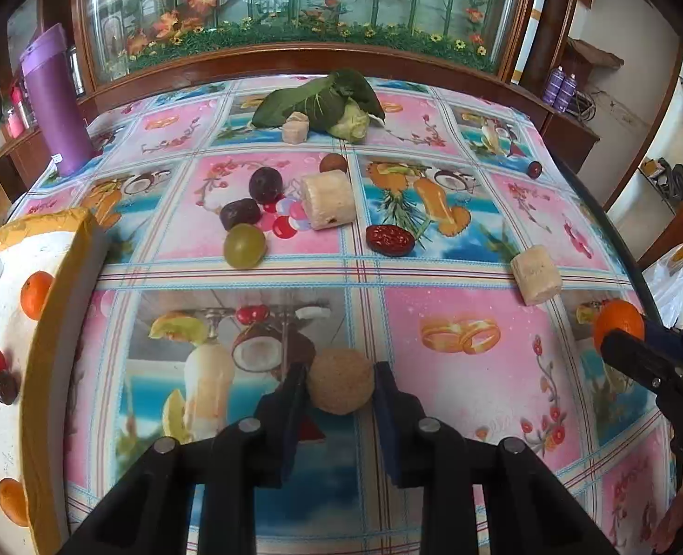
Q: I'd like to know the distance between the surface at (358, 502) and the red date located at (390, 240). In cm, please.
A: Approx. 13.9cm.
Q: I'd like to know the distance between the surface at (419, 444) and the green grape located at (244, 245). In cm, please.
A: Approx. 12.6cm.
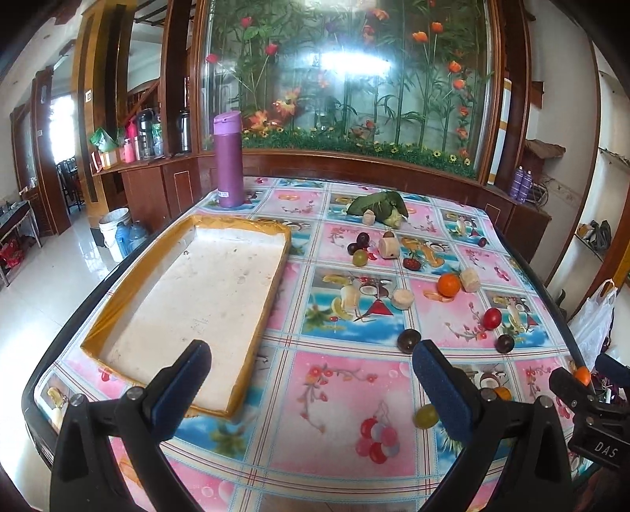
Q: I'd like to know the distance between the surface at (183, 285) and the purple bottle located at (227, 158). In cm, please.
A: Approx. 30.7cm.
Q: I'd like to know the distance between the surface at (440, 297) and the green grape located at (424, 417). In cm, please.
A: Approx. 19.3cm.
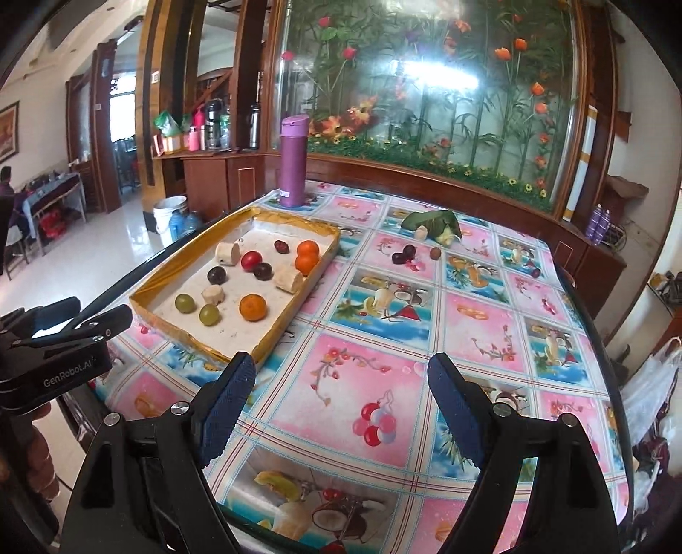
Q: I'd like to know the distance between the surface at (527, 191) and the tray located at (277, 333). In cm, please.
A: Approx. 150.2cm.
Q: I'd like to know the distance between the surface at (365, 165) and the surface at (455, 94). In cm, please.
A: Approx. 65.2cm.
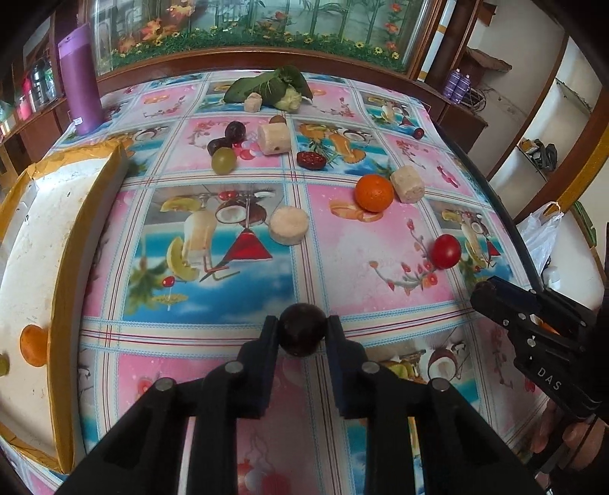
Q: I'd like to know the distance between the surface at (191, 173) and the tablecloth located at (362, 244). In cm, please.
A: Approx. 17.2cm.
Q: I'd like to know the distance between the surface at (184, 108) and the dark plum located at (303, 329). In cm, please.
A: Approx. 37.0cm.
